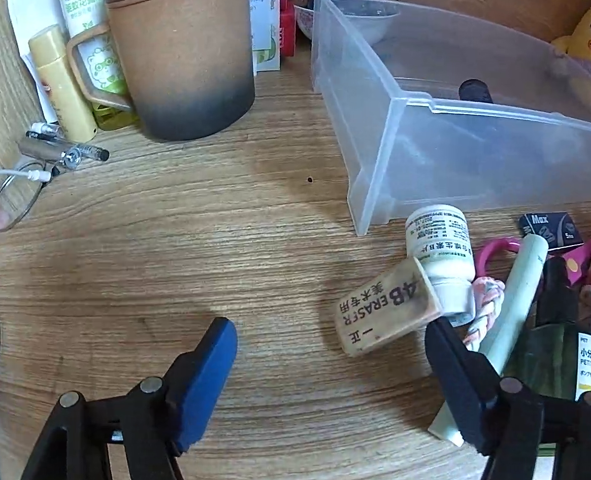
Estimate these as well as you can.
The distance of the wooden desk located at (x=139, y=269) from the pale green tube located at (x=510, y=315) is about 0.171 m.
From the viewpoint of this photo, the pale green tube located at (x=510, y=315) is 0.103 m away.
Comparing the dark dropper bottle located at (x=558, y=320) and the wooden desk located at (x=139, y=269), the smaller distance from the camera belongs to the dark dropper bottle.
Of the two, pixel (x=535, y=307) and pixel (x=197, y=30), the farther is pixel (x=197, y=30).
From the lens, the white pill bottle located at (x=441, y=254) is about 0.113 m away.
